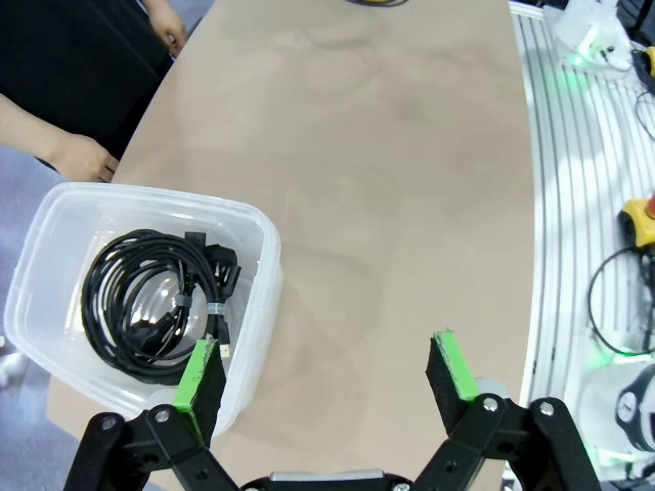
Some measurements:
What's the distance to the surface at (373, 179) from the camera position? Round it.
Around 44 centimeters
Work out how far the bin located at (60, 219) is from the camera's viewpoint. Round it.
Around 39 centimeters
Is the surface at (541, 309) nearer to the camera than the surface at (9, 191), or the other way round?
The surface at (541, 309)
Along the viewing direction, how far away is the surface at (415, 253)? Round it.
Around 40 centimeters
